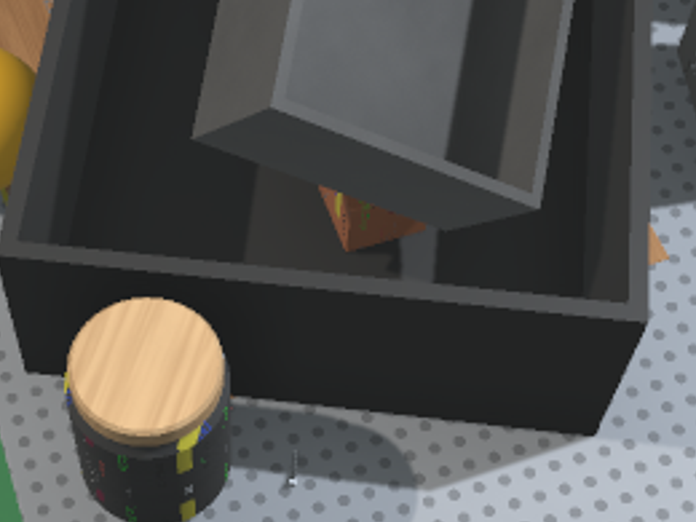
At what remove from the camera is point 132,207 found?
2.901 feet

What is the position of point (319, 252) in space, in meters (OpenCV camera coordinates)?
(-0.016, -0.004, 0.875)

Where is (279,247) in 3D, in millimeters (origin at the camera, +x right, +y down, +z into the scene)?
(-38, -7, 876)

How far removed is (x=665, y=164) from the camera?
3.024ft

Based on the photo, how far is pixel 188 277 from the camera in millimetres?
728

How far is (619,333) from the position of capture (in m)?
0.738

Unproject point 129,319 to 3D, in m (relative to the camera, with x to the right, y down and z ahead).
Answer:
(-0.101, 0.027, 0.725)

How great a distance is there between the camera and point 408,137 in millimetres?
843

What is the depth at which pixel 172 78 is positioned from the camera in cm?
93.3

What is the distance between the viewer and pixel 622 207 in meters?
0.781

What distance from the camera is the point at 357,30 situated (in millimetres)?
832

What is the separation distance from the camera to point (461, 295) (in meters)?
0.730
